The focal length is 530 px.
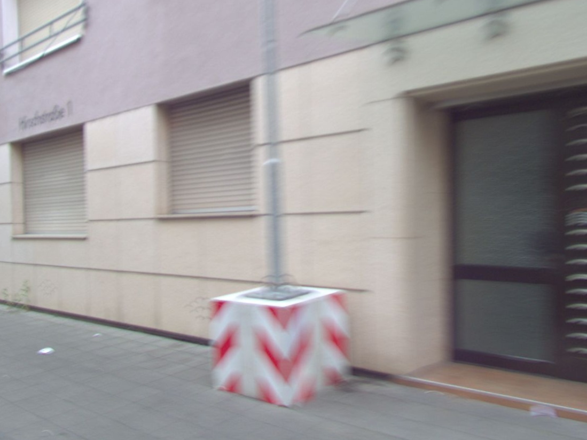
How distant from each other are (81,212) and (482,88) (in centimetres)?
587

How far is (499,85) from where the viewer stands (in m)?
4.17

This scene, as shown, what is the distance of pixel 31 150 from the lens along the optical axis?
879cm

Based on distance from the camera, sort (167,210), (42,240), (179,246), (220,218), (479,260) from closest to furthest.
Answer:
1. (479,260)
2. (220,218)
3. (179,246)
4. (167,210)
5. (42,240)

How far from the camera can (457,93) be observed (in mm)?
4417

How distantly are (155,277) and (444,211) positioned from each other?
347cm

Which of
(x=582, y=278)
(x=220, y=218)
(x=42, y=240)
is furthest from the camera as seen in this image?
(x=42, y=240)

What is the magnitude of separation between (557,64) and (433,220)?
4.83ft

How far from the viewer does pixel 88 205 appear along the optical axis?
746cm

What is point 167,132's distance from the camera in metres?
6.47

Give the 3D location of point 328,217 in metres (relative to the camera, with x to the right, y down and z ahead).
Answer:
(0.31, -0.02, 4.78)

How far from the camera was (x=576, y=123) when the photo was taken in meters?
4.16

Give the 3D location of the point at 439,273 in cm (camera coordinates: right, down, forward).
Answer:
(124, 45, 462)

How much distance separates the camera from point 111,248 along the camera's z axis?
689 cm

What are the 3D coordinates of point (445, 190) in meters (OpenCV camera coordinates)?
(1.31, -0.24, 4.69)

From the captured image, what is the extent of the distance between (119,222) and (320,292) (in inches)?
133

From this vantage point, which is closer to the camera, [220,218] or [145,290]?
[220,218]

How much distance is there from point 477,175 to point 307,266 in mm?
1651

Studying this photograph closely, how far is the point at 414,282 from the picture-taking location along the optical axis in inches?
169

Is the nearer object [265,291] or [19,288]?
[265,291]

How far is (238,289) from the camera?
545 centimetres

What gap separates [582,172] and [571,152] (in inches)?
6.3
